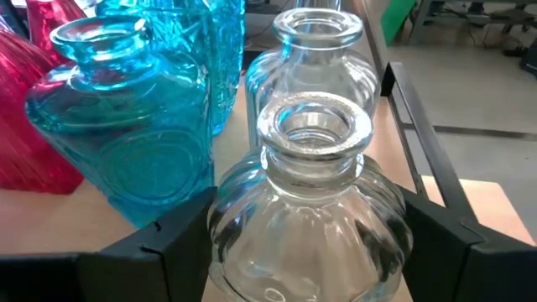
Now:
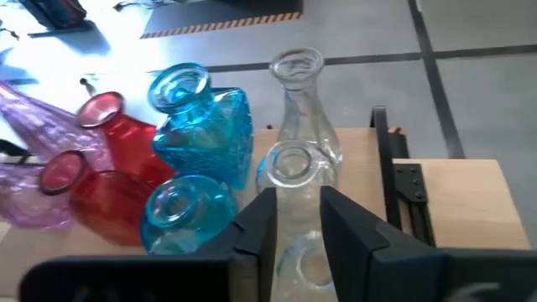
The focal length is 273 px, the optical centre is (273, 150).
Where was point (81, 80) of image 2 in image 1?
hidden
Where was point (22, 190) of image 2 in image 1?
out of view
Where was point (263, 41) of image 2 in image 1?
hidden
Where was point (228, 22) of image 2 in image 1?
hidden
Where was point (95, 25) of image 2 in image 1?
hidden
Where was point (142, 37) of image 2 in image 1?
hidden
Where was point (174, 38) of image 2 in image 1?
hidden
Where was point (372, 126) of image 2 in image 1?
[381, 95]
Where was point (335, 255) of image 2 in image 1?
on the gripper
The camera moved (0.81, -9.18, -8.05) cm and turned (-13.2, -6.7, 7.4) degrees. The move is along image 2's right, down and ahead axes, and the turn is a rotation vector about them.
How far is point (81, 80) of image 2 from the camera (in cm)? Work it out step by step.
In image 1: hidden, so can't triangulate
Depth ≈ 220.2 cm
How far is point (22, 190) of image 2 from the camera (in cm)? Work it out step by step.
In image 1: out of view, so can't triangulate
Depth ≈ 25.1 cm
